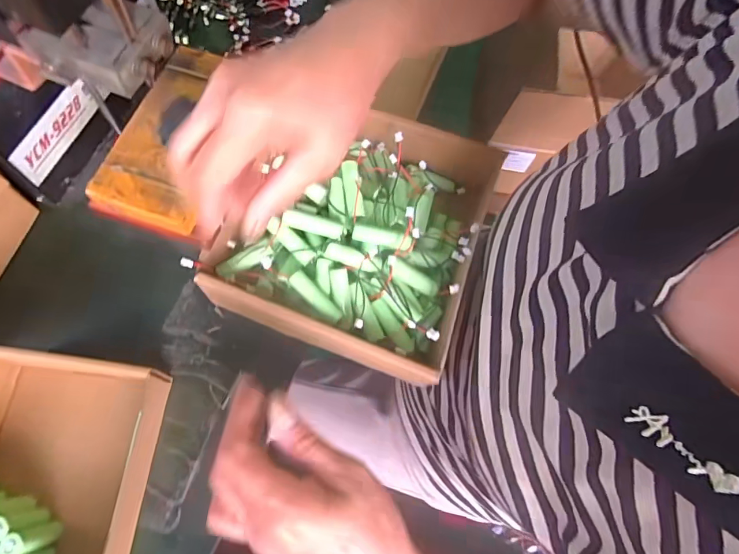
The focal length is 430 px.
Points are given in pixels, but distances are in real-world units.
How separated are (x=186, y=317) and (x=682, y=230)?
0.339 meters

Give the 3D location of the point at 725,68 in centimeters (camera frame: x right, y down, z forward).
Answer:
(15.9, -9.4, 21.5)

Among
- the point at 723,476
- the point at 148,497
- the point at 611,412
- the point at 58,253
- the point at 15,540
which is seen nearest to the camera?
the point at 723,476

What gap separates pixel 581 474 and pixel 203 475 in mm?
256

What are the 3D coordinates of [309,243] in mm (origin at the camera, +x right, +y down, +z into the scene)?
(-48, -27, 338)

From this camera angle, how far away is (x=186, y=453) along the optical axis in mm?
327

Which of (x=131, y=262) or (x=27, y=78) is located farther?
(x=131, y=262)

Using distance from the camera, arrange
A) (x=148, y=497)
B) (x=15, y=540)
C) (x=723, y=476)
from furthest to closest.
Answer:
(x=148, y=497) > (x=15, y=540) > (x=723, y=476)

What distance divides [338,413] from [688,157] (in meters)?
0.416

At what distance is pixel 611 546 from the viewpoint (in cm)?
22.5

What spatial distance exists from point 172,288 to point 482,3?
0.344 metres

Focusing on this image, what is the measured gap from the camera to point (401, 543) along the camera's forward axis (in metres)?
0.231

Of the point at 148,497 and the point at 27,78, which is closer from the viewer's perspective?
the point at 27,78

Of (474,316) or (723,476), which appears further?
(474,316)

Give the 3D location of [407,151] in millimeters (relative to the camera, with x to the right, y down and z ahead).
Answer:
(32, -114, 399)

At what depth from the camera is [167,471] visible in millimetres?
321

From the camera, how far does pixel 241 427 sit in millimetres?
226

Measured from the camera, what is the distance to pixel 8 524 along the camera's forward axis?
0.258 metres

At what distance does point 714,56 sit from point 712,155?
0.054 m

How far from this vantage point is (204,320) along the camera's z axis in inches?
14.27

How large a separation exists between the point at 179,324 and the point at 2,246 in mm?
173

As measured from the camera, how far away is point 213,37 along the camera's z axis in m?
0.478

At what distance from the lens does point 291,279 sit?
0.327 m
